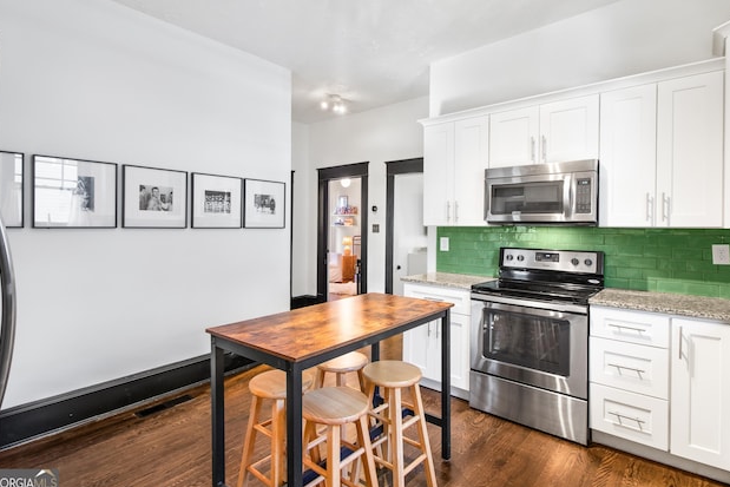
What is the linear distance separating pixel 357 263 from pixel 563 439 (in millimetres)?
3828

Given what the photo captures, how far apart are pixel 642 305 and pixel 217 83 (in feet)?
11.8

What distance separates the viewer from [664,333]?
2.21 m

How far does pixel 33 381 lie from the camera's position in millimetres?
2473

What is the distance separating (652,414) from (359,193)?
166 inches

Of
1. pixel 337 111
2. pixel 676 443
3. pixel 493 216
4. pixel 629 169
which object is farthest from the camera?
pixel 337 111

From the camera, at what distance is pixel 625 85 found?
256 centimetres

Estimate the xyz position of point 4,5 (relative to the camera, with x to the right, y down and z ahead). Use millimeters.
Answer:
(-2192, -1446, 2323)

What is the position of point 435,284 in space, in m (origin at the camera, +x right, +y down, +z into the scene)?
(0.58, 0.34, 3.22)

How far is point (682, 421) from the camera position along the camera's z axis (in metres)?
2.18

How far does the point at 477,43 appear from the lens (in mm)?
3442

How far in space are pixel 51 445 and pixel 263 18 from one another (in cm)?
329

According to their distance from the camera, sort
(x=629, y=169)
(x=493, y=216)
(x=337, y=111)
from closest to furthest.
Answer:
1. (x=629, y=169)
2. (x=493, y=216)
3. (x=337, y=111)

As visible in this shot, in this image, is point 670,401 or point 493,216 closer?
point 670,401

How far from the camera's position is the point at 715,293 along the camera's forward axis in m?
2.51

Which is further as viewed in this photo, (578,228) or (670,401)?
(578,228)

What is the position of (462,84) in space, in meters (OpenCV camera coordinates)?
(0.93, -1.51, 3.68)

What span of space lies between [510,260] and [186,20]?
3276 mm

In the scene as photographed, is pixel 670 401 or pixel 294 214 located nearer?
pixel 670 401

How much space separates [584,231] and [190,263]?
127 inches

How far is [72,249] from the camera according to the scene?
8.59 ft

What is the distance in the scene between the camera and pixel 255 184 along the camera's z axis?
3793mm

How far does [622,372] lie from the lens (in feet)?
7.72
